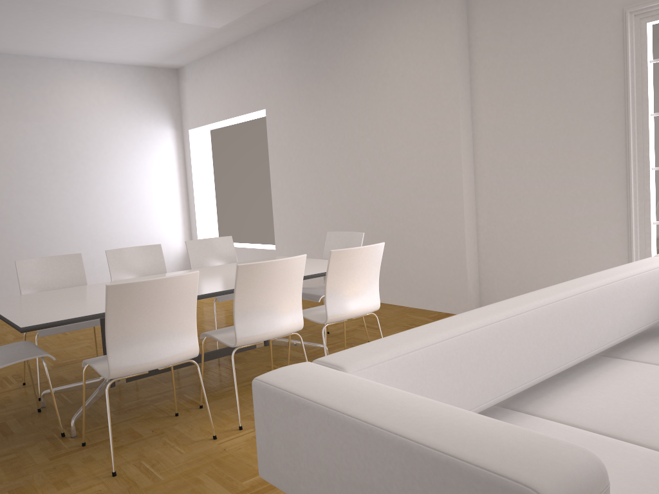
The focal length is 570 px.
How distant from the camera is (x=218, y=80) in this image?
28.4 feet

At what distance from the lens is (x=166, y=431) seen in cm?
321

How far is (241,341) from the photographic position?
10.5 feet

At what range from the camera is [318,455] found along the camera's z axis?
3.98 feet

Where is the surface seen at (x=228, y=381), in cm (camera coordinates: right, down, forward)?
(-71, 103, 402)

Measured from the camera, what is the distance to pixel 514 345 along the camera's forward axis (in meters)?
1.85

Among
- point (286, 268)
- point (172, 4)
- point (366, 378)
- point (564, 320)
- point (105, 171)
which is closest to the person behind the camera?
point (366, 378)

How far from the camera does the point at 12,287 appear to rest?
8121 mm

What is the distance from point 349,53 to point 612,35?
2.85 m

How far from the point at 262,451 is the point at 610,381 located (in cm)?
139

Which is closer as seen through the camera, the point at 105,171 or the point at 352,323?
the point at 352,323

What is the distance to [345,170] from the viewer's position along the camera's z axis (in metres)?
6.64

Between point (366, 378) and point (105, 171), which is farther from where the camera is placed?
point (105, 171)

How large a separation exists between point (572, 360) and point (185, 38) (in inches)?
283

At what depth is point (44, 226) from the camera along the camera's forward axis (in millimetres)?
8380

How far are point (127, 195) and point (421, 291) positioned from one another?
5421 millimetres

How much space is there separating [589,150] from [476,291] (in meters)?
1.69

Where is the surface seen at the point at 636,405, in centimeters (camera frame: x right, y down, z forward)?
(100, 56, 187)

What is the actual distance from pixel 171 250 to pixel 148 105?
7.93 feet

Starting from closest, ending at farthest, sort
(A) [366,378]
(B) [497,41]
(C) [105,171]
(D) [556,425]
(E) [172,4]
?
(A) [366,378] → (D) [556,425] → (B) [497,41] → (E) [172,4] → (C) [105,171]

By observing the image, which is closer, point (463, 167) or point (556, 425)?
point (556, 425)

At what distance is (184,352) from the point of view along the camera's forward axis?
2963 millimetres

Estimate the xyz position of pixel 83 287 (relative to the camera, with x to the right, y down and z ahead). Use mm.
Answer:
(-1752, 371, 4061)
